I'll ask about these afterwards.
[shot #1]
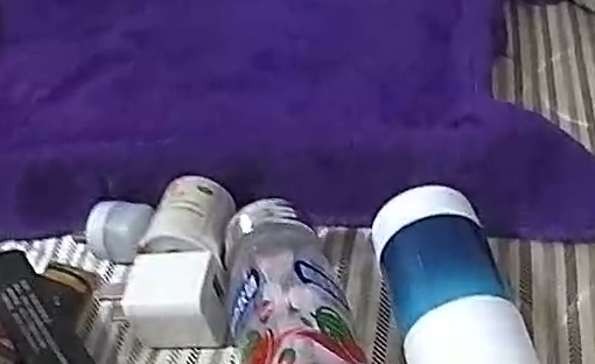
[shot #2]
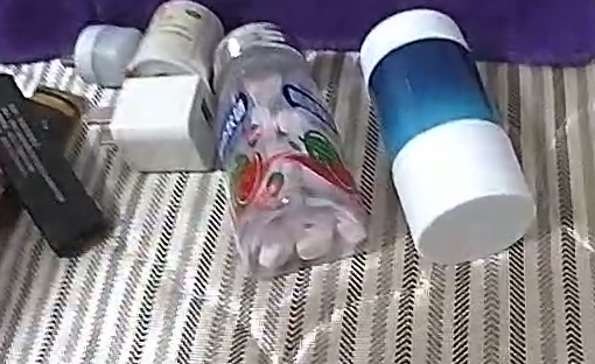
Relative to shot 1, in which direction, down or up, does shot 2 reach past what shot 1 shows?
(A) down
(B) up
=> A
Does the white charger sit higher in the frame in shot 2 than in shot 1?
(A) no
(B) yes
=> B
